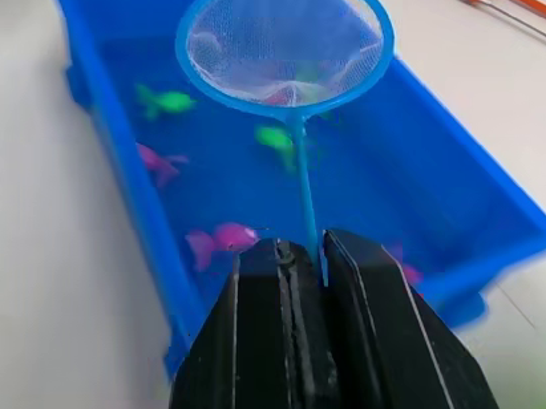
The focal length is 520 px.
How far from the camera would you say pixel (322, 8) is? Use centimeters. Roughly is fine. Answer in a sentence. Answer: The camera is 18 centimetres from pixel (322, 8).
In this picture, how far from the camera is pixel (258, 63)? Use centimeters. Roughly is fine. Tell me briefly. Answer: 17 centimetres or so.
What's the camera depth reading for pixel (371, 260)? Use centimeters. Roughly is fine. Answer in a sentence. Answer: Pixel (371, 260) sits about 7 centimetres away.
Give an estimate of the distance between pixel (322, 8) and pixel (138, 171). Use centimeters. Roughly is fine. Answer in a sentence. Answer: My estimate is 12 centimetres.
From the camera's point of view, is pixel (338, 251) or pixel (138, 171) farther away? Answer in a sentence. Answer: Pixel (138, 171) is deeper.
